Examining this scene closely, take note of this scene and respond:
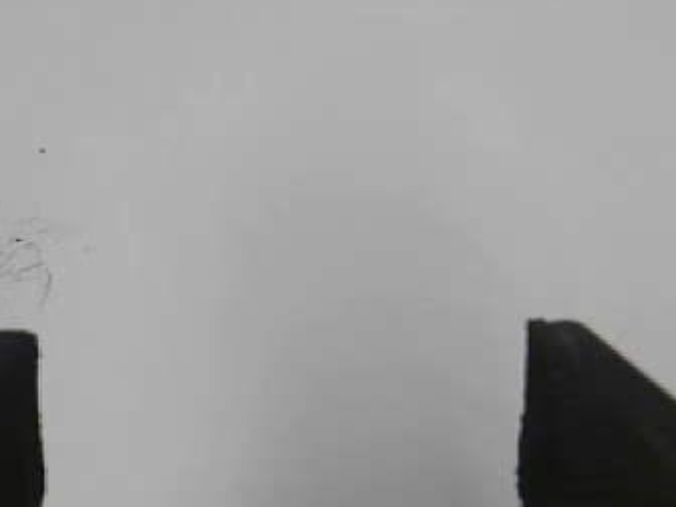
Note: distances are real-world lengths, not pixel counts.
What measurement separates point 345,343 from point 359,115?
113 millimetres

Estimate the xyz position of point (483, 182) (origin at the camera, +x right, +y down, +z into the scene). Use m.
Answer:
(0.062, -0.031, 0.422)

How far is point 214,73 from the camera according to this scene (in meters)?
0.448

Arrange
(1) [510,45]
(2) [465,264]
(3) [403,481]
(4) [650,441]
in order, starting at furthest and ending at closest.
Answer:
(1) [510,45], (2) [465,264], (3) [403,481], (4) [650,441]

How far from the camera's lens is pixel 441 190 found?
1.372ft

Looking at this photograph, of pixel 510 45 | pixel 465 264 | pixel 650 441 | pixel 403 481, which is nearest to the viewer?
pixel 650 441

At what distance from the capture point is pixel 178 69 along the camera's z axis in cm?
44.9

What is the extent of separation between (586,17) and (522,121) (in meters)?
0.076

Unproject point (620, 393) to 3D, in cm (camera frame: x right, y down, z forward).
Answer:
(2.8, 1.4, 10.1)

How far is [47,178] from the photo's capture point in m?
0.414

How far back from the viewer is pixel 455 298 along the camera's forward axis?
39.2cm

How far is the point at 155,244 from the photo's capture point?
0.399m

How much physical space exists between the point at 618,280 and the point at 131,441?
0.198 metres

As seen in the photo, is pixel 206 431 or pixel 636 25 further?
pixel 636 25

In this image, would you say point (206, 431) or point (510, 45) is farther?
point (510, 45)

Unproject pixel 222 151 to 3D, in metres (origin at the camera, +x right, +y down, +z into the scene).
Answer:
(-0.050, -0.044, 0.425)

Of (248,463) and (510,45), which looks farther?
(510,45)

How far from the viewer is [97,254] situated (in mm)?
395

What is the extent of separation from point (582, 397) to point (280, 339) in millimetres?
283

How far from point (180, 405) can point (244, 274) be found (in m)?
0.059

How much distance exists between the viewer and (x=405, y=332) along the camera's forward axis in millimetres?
383

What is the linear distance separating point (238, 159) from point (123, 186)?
0.164 ft

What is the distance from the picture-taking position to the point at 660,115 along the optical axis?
17.50 inches
